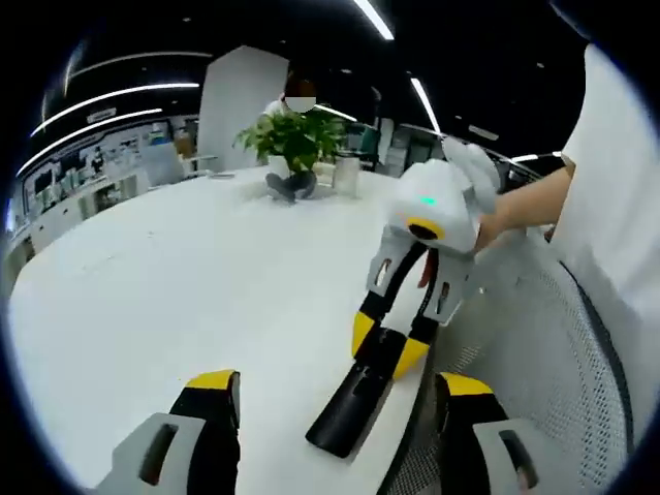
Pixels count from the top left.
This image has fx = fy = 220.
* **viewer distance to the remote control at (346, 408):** 155 millimeters
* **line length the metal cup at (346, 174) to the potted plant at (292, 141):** 223 millimeters
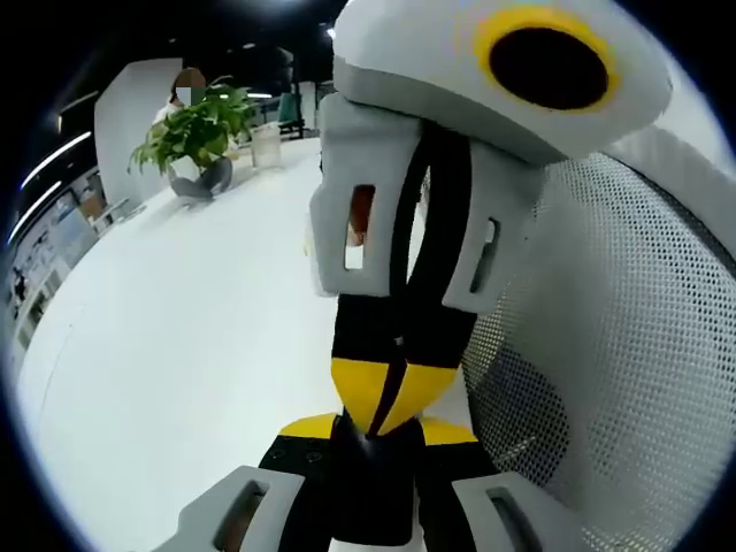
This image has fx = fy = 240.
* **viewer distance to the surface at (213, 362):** 157 millimeters
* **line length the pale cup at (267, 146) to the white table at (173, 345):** 590 millimeters
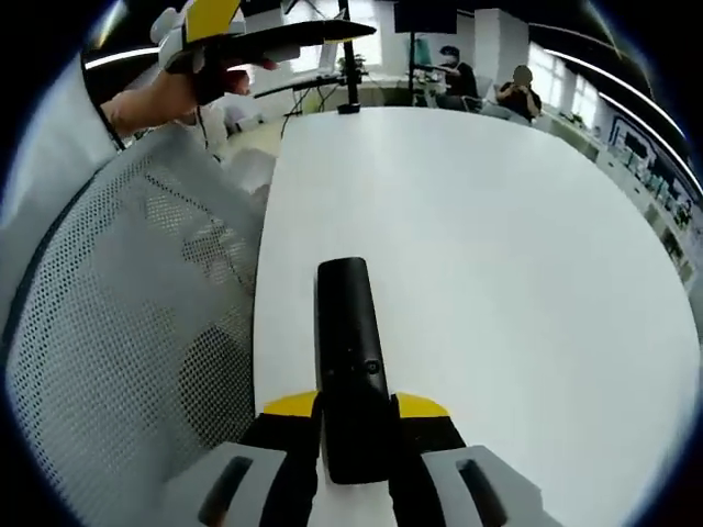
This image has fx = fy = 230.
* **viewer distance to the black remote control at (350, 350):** 130 millimeters
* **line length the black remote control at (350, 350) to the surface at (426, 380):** 57 millimeters
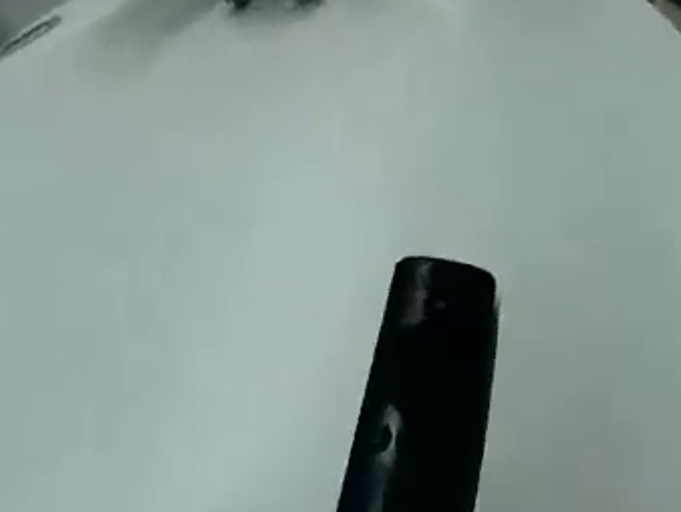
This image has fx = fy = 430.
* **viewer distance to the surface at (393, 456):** 111 millimeters
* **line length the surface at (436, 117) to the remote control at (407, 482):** 204 millimeters
